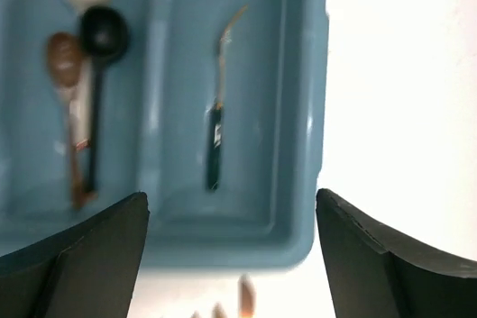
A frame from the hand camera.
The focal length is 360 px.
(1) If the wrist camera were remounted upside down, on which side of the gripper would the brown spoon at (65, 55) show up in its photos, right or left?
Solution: right
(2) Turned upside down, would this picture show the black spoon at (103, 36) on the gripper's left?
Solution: no
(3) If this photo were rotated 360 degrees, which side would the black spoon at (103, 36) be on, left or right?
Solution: left
